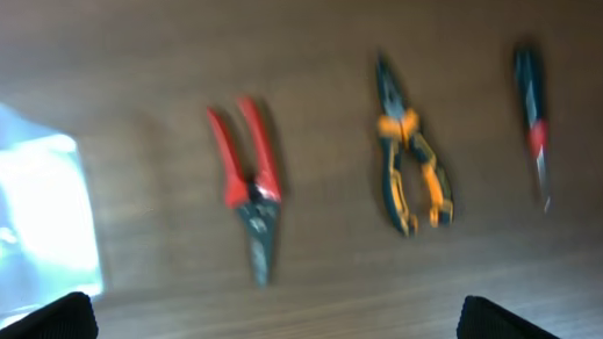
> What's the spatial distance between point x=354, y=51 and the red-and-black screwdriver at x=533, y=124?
About 17.3 cm, straight-line.
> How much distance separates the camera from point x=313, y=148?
35.1 cm from the camera.
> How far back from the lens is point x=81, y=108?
Depth: 35.0 cm.
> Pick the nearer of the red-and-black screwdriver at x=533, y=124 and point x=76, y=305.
Point x=76, y=305 is closer.
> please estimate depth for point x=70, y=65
Its depth is about 35.2 cm.
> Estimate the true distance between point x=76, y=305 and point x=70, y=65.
They're about 34.5 cm apart.
